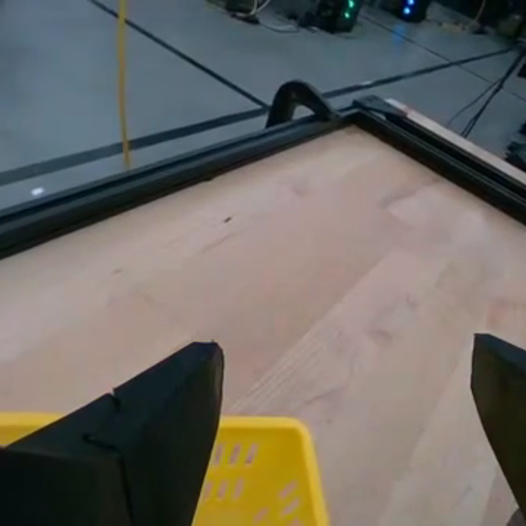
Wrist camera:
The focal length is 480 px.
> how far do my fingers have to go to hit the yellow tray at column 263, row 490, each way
Left by 26 mm, down by 100 mm, forward by 57 mm
